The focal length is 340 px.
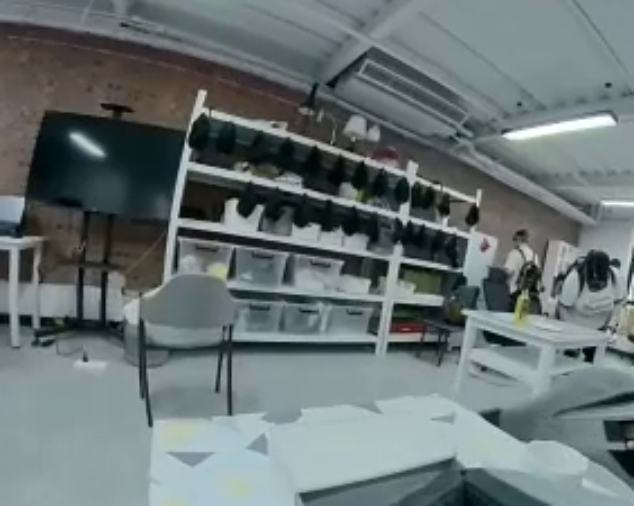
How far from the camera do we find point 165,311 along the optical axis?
5.657 ft

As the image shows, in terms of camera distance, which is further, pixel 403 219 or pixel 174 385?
pixel 403 219

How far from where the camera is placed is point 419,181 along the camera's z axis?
3.515 m

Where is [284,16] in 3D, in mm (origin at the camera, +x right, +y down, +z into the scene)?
(-429, -2138, 3021)

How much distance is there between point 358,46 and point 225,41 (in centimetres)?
157.8

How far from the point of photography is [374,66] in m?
3.066

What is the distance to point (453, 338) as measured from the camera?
12.255 ft

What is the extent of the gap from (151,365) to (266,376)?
2.789 feet

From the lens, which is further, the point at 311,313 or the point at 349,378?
the point at 311,313

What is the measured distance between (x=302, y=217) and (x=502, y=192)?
333.4cm

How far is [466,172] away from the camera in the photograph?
442.8 centimetres

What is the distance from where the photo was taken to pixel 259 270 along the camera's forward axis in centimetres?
299.6

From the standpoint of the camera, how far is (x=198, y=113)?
2784mm

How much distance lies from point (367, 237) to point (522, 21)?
91.09 inches

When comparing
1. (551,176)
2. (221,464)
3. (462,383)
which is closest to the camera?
(221,464)

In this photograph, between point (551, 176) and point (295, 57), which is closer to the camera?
point (295, 57)

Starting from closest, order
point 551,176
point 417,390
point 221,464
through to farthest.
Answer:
point 221,464
point 417,390
point 551,176

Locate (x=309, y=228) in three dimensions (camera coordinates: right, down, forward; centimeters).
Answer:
(-7.2, -22.0, 317.0)

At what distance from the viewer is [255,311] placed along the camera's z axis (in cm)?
307.4

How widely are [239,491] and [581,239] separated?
593.7 cm

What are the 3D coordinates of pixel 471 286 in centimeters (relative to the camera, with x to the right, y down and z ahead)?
(166.7, 35.1, 346.8)

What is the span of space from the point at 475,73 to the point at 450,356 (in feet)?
10.122

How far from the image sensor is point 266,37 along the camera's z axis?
343.4 centimetres
